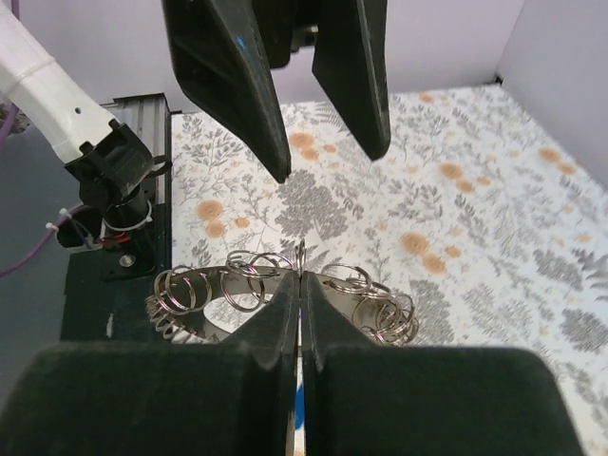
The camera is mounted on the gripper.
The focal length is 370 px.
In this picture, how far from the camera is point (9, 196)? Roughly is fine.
approximately 57 centimeters
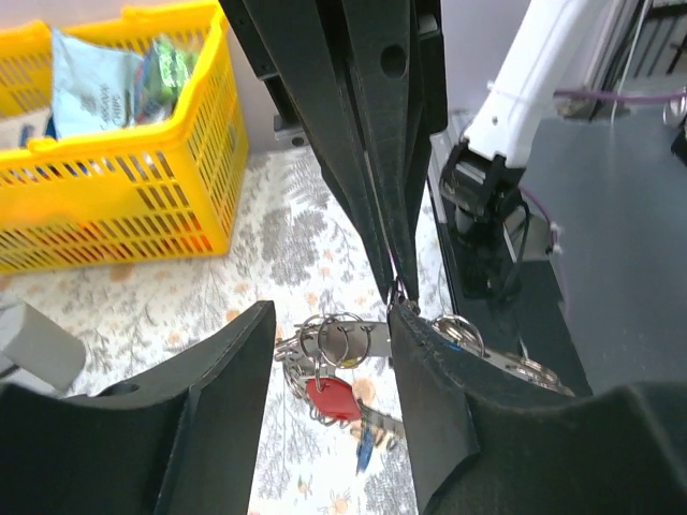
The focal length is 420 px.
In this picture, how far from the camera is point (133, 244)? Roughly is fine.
approximately 58 centimeters
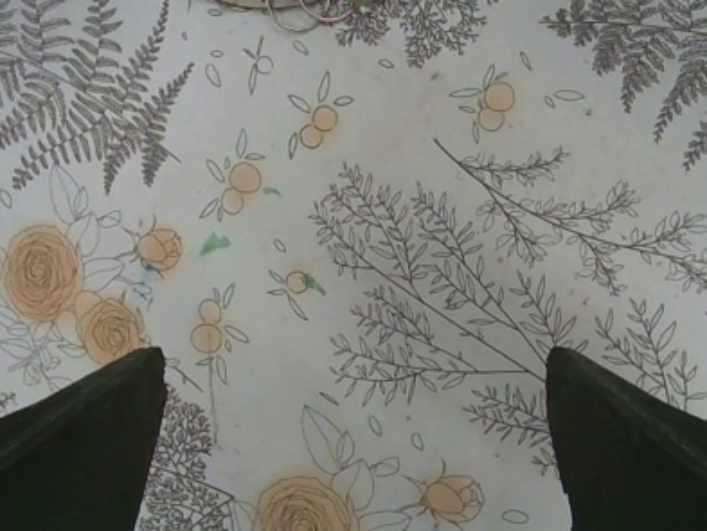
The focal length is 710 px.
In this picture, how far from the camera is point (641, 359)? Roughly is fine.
approximately 22 centimeters
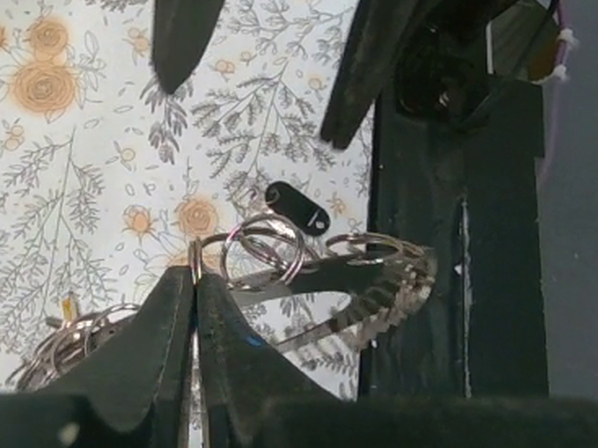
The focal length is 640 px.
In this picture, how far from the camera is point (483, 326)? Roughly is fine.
approximately 44 centimeters
